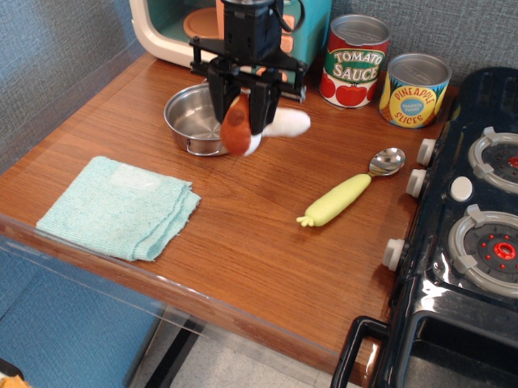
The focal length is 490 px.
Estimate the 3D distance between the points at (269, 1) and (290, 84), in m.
0.07
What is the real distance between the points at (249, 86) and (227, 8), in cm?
6.3
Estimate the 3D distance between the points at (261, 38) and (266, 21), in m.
0.01
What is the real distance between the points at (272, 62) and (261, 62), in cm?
0.8
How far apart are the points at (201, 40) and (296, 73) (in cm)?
9.0
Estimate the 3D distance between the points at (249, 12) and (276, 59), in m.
0.04
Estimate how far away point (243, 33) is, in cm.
36.1
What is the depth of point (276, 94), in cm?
38.5
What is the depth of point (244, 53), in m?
0.37
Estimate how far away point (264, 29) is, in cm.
36.4
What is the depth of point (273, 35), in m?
0.38
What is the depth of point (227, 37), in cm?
37.0
